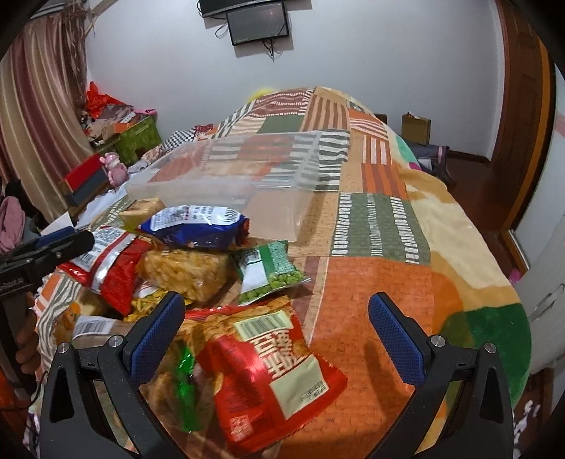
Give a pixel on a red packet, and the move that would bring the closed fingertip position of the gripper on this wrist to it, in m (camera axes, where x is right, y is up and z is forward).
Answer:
(272,371), offset (-0.003, -0.035, -0.031)

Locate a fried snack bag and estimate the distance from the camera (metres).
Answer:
(187, 272), 0.161 metres

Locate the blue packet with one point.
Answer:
(198,226)

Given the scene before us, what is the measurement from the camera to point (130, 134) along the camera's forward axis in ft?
4.181

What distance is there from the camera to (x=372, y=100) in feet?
4.249

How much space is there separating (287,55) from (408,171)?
140.2cm

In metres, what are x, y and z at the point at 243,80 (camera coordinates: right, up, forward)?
(-0.241, 1.141, 1.313)

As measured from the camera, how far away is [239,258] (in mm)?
191

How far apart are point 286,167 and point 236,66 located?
1425 millimetres

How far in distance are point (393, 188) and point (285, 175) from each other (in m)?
0.172

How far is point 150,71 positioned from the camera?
1.217 metres

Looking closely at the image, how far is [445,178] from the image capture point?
1.143m

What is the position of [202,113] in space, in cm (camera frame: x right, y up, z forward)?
(-60.5, 99.2, 152.4)

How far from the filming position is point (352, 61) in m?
1.103

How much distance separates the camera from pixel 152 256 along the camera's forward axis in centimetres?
17.4

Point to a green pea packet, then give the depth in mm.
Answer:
[272,272], 169 mm

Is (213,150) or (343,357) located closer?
(343,357)

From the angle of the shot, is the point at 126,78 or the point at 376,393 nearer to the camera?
the point at 376,393

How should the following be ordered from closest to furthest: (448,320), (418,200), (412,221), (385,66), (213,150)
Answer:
(448,320)
(412,221)
(418,200)
(213,150)
(385,66)

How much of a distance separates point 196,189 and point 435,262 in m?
0.261

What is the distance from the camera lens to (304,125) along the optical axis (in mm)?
504
